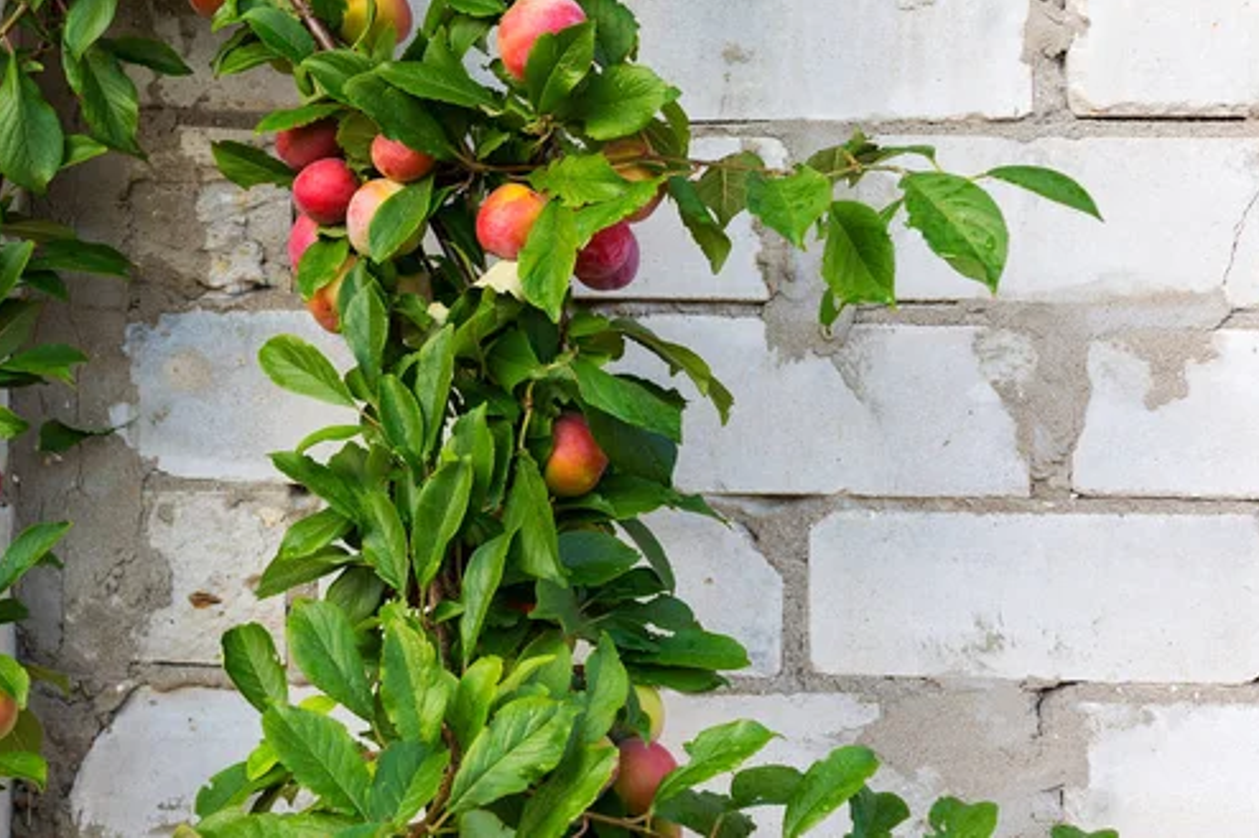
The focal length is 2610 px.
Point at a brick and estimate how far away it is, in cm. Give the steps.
Pixel: (829, 64)
Edge pixels: (640, 24), (1018, 39)
Size in the image = √((1018 − 640)² + (39 − 24)²) = 378 px
True size ≈ 19.6 cm
Distance = focal length × true size ÷ size in the image = 2610 × 19.6 ÷ 378 = 135.3 cm
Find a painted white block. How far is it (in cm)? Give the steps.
Pixel: (849, 411)
Edge pixels: (635, 370), (1013, 421)
Size in the image = √((1013 − 635)² + (421 − 370)²) = 381 px
True size ≈ 19.8 cm
Distance = focal length × true size ÷ size in the image = 2610 × 19.8 ÷ 381 = 135.6 cm
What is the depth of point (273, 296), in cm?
136.2
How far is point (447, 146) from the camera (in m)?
1.162
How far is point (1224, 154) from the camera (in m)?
1.349
